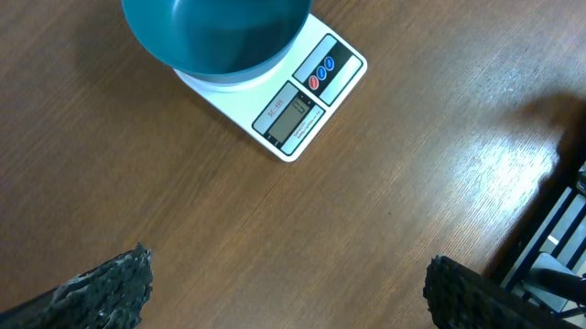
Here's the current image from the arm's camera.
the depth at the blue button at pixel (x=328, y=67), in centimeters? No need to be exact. ~34 cm
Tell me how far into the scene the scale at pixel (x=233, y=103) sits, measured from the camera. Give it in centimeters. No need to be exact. ~33 cm
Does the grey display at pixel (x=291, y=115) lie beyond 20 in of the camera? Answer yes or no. No
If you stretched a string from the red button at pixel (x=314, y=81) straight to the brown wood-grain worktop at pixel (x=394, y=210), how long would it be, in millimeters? ~174 mm
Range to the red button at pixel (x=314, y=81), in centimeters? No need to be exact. ~34 cm
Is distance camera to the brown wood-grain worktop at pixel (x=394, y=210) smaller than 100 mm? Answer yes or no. No
